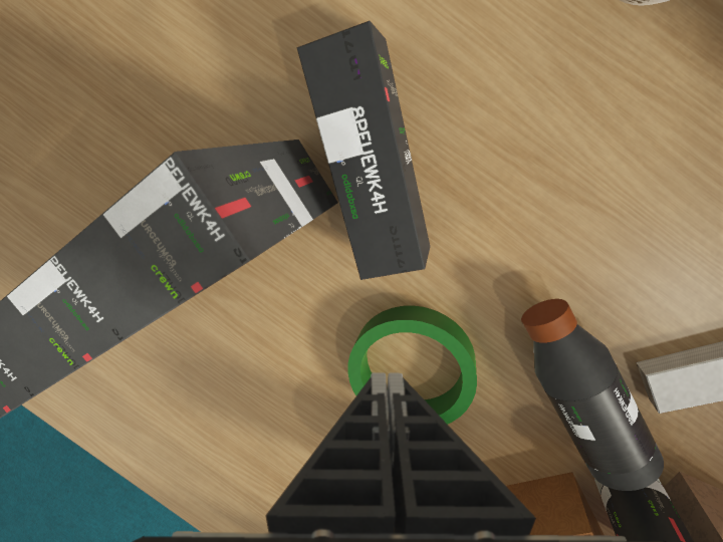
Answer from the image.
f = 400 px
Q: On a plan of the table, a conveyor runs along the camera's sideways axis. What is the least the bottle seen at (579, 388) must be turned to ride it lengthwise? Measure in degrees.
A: 58
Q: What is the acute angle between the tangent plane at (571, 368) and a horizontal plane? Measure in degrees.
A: 22
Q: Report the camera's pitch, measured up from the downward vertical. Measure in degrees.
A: 24
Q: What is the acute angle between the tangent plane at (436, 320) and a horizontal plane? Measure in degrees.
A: 89
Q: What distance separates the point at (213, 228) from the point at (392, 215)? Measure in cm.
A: 10
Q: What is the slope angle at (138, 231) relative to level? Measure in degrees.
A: 0
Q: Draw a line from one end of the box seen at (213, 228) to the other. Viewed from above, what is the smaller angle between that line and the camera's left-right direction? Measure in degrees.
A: 33
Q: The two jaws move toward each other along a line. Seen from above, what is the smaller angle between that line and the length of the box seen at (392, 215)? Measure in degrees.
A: 74
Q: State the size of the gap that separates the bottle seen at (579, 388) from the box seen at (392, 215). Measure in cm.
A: 7
